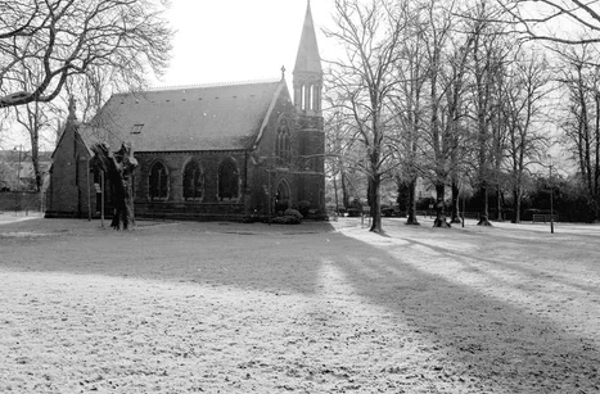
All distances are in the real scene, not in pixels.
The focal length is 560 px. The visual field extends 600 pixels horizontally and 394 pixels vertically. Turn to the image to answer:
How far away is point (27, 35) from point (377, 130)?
17.5 metres

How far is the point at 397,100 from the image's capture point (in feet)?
113

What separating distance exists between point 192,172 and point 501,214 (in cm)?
3217

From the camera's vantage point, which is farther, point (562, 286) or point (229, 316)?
point (562, 286)

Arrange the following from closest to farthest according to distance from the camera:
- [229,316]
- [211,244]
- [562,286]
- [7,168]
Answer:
1. [229,316]
2. [562,286]
3. [211,244]
4. [7,168]

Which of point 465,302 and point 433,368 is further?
point 465,302

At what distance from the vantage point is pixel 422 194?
76.4 metres

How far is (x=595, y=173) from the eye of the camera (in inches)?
2015

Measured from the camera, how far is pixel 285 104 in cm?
4281

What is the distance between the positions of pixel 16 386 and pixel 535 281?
10.4m

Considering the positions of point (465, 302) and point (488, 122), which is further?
point (488, 122)

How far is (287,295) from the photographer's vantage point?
9.74 m

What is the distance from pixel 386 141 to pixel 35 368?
27378 millimetres

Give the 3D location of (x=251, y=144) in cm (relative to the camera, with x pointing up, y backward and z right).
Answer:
(368, -3926, -339)

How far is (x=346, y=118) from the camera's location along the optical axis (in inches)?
1244

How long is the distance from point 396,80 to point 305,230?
1083 centimetres

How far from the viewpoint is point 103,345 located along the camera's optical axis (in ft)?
20.9

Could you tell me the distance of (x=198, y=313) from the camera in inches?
320

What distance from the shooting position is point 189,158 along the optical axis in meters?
41.3

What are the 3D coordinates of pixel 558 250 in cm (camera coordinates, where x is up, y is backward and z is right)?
(-197, -1977, 944)

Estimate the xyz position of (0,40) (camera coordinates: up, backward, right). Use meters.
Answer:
(5.26, -19.45, -10.05)

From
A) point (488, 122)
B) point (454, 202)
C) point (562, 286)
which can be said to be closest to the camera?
point (562, 286)

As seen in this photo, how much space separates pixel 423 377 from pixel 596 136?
175ft
